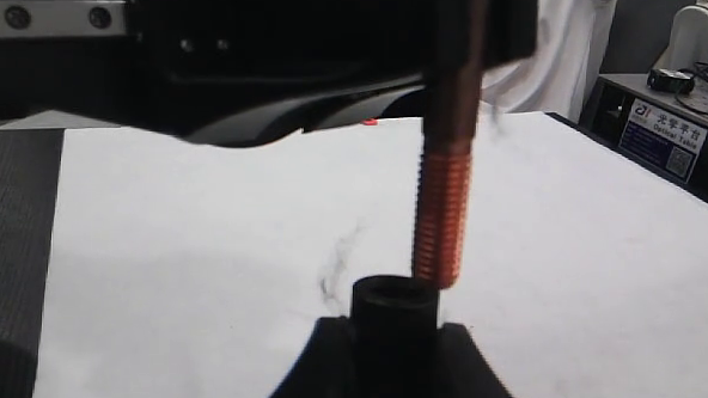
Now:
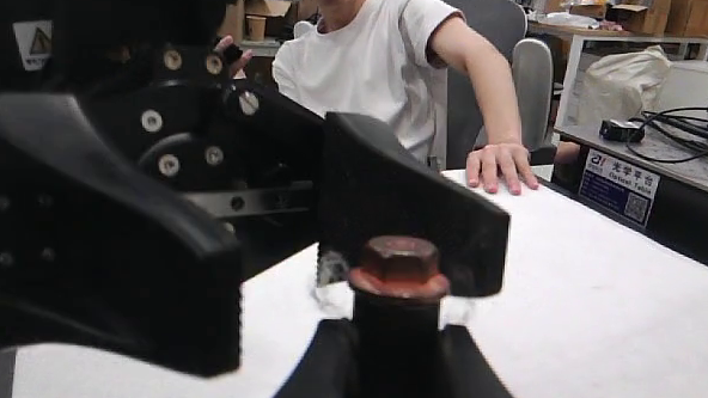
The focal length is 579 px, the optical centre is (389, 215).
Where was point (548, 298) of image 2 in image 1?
[580, 247]
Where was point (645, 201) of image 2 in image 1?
[689, 156]
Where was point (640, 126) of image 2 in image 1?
[690, 77]
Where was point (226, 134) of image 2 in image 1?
moved
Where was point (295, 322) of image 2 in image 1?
[322, 254]
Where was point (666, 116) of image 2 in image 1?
out of view
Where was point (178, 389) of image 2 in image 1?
[204, 310]
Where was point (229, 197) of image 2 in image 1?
hidden
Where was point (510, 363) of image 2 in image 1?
[537, 308]
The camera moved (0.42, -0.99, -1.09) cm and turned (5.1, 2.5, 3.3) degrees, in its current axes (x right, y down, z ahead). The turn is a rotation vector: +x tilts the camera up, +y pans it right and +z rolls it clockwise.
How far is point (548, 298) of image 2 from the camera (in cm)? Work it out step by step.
Same point in image 1: (580, 247)
Lens distortion: small
With the camera's turn undone = (580, 247) rotated by (-5.1, -2.5, -3.3) degrees = (557, 288)
Disparity in y = 288 - 298 = -10 px
Pixels from centre = 288 - 215 = 73 px
Depth = (focal length * move down - pixels from centre * move ahead) / disparity = (579 * (-0.99) - 73 * (-1.09)) / (-10) = (-573.21 - (-79.57)) / (-10) = -493.64 / (-10) = 49.4 cm
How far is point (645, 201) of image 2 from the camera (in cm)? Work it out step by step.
Same point in image 1: (689, 156)
Lens distortion: small
With the camera's turn undone = (689, 156) rotated by (-5.1, -2.5, -3.3) degrees = (654, 192)
Disparity in x = 654 - 645 = 9 px, too small to triangulate
Estimated depth ~ 69.6 cm
